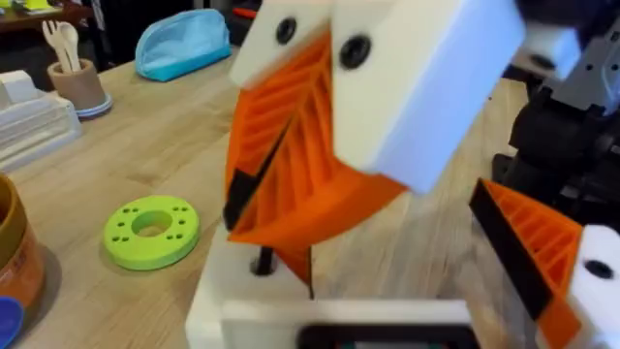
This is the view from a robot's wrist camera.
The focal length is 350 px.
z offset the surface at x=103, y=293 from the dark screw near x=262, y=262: 19 cm.
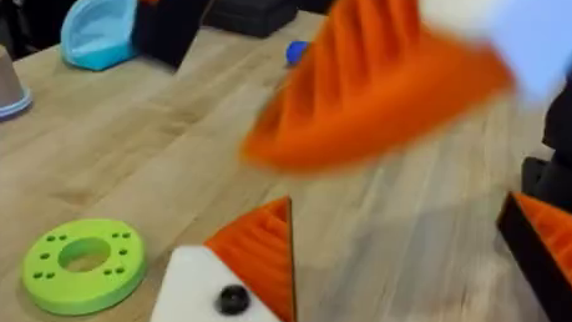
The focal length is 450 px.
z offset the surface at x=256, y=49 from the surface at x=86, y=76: 14 cm.
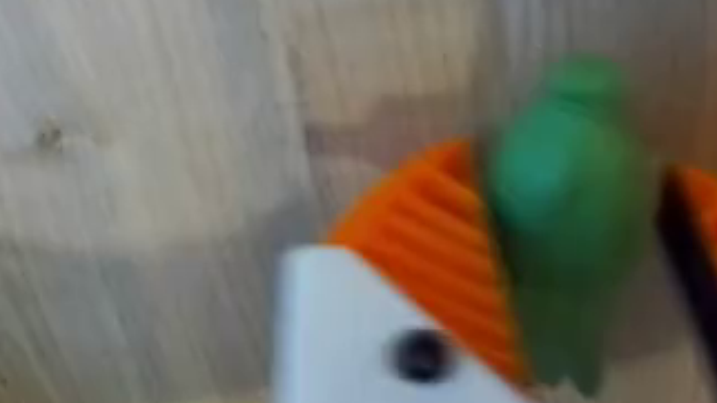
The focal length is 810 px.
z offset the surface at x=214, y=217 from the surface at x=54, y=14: 3 cm.
